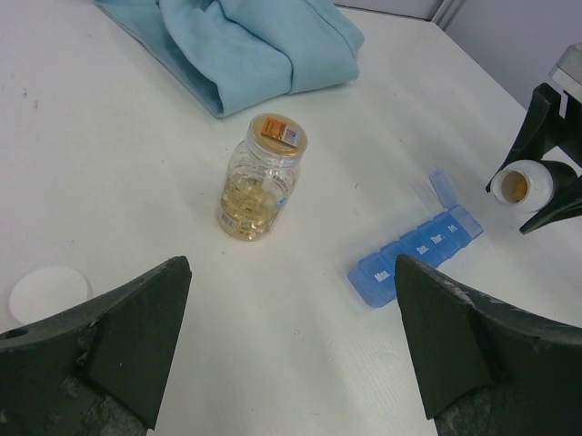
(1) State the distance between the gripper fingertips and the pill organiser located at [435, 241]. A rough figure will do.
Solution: 9 inches
